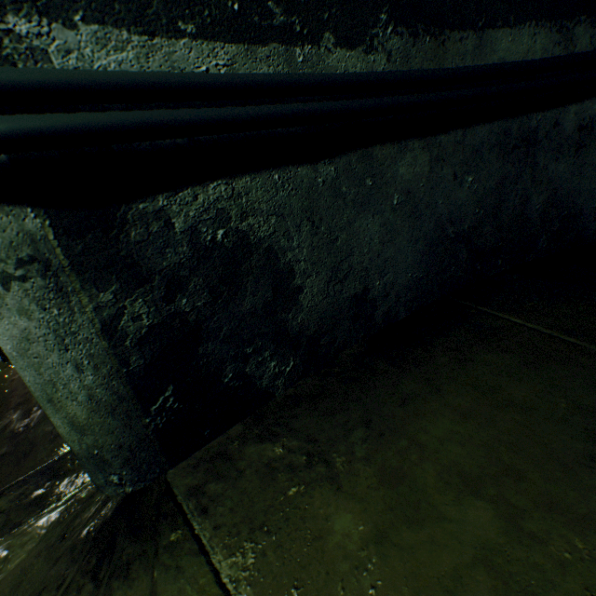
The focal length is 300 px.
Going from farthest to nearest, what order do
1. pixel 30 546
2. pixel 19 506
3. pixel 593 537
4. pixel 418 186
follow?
pixel 418 186 → pixel 19 506 → pixel 30 546 → pixel 593 537

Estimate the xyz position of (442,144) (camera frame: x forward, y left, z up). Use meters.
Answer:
(1.56, -0.76, 0.80)

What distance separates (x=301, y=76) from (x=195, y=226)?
2.04ft

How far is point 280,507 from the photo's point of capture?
2.84ft

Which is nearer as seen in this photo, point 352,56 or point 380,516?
point 380,516

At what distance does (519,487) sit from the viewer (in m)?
0.79

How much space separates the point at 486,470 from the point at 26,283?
4.33 feet

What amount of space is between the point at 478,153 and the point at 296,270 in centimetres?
130

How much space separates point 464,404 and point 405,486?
40 cm

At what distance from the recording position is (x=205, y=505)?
0.92 meters

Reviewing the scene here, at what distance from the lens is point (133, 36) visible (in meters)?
0.76

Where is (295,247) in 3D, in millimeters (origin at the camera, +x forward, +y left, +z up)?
(1216, 9, 207)

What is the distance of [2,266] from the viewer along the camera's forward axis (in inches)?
27.8

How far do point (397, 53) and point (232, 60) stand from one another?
2.55 ft

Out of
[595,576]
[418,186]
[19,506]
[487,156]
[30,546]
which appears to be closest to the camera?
[595,576]

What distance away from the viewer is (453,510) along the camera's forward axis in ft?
2.53

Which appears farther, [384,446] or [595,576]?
[384,446]

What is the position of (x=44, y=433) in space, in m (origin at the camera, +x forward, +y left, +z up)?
(2.35, 2.00, -1.07)

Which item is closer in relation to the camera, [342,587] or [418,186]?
[342,587]

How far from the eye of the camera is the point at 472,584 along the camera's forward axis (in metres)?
0.64

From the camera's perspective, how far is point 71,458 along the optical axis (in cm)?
121

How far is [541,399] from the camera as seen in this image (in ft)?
3.38

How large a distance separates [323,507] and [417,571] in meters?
0.26
